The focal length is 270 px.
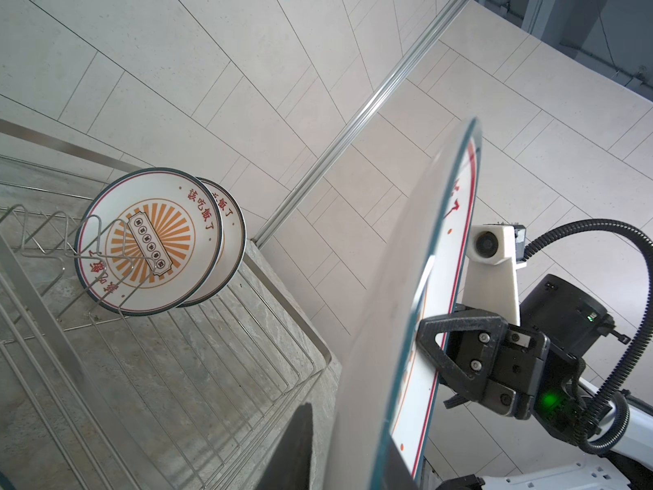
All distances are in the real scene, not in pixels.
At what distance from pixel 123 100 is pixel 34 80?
103 millimetres

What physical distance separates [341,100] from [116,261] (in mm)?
674

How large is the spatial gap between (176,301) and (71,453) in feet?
0.476

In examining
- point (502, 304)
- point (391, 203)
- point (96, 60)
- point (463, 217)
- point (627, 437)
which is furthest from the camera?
point (391, 203)

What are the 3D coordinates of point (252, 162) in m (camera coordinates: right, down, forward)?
(-0.198, -0.202, 0.747)

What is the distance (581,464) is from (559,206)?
529 mm

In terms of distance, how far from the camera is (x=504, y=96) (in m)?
0.755

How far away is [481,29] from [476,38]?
2.7 cm

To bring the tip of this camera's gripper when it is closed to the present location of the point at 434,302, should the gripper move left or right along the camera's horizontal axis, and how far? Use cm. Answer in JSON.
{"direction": "right", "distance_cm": 7.1}

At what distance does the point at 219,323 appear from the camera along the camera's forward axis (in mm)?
483

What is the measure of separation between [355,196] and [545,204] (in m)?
0.503

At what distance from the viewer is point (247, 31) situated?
54.2 centimetres

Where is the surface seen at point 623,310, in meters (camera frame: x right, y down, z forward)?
(0.673, 0.139, 0.587)

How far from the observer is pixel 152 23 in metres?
0.452

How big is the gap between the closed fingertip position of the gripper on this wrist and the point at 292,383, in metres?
0.460

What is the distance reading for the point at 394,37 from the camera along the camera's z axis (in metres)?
0.772

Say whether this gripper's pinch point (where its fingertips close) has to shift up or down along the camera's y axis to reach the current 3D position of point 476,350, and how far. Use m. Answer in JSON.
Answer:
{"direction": "down", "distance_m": 0.022}

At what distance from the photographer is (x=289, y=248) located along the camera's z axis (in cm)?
92.7

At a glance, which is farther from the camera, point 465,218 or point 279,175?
point 279,175

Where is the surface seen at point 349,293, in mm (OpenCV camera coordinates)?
(69, 141, 824)

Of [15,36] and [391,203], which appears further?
[391,203]

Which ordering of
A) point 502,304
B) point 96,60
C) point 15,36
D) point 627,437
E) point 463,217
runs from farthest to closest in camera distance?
point 96,60 > point 15,36 > point 627,437 > point 502,304 > point 463,217

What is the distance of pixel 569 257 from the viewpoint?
64.2cm

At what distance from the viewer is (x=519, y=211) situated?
693 millimetres

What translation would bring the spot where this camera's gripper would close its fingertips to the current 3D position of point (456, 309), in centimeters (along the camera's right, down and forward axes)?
(10.8, -0.4, 13.6)

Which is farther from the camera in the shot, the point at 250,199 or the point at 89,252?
the point at 250,199

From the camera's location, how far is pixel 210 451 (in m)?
0.307
